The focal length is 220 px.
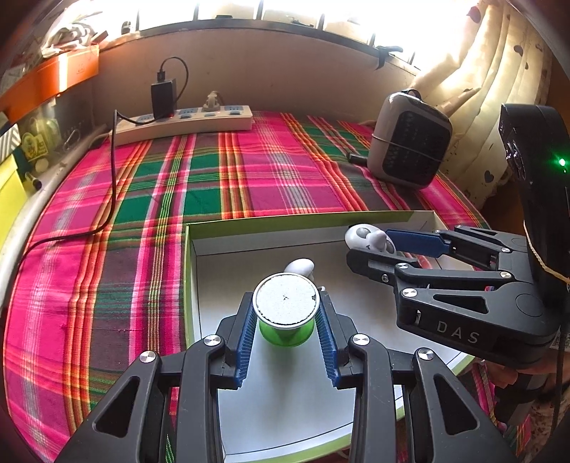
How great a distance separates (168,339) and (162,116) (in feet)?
1.12

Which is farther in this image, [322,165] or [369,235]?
[322,165]

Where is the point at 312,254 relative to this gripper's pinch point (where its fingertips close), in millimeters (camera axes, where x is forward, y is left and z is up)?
(48, -23, 24)

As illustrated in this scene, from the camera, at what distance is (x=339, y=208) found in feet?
0.74

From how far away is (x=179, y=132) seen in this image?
29.3 centimetres

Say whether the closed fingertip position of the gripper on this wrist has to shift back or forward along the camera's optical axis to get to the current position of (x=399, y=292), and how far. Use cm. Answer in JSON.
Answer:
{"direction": "back", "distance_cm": 4.4}

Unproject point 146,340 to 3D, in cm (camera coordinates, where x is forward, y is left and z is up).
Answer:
(11.3, 9.2, -6.5)

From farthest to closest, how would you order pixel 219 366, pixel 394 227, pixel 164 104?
pixel 164 104, pixel 394 227, pixel 219 366

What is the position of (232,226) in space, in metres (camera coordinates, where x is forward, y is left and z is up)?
(0.146, 0.035, 0.011)

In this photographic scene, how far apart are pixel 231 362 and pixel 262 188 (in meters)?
0.18

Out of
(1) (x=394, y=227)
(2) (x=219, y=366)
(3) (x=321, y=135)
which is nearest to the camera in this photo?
(2) (x=219, y=366)

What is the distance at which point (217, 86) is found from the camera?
37.7cm

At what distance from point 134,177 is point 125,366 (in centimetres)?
21.2

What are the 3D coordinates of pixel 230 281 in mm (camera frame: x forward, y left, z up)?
(151, 39, -28)

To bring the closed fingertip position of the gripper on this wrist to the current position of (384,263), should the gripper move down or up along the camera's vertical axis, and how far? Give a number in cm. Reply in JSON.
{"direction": "up", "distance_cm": 2.2}

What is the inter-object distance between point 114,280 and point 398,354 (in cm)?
19.1

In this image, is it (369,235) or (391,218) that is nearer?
(369,235)

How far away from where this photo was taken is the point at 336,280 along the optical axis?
0.17m

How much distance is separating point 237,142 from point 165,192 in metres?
0.14

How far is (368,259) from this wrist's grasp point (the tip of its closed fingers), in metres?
0.06

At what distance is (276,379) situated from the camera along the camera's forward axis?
0.11m

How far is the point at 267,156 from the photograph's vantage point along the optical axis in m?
0.28

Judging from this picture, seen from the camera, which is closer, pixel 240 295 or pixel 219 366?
pixel 219 366

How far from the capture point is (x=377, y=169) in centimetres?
27.1

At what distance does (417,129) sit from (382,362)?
0.28 meters

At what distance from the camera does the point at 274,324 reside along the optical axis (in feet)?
0.32

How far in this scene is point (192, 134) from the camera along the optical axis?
301 mm
